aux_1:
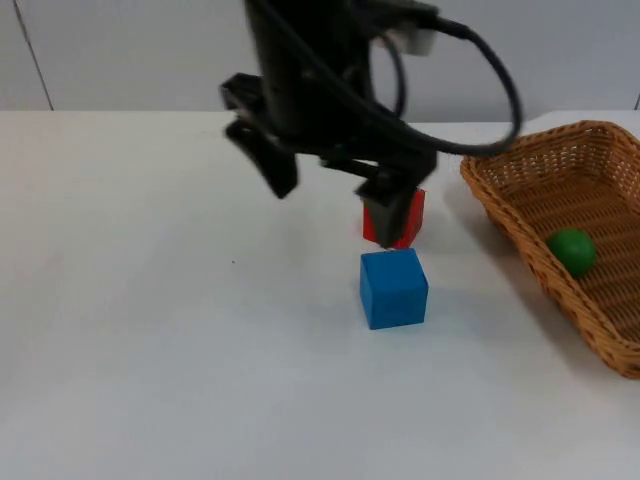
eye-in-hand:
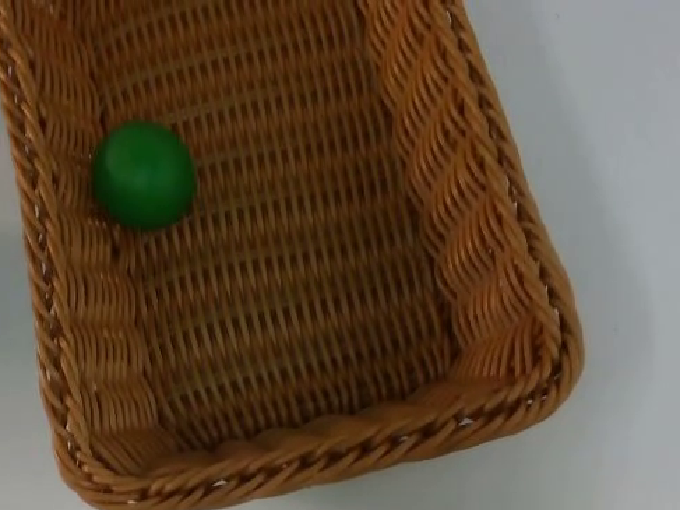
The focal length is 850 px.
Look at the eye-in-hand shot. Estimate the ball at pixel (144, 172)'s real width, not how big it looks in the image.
roughly 1.7 in
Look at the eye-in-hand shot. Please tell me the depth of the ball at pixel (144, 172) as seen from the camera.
roughly 13.5 in
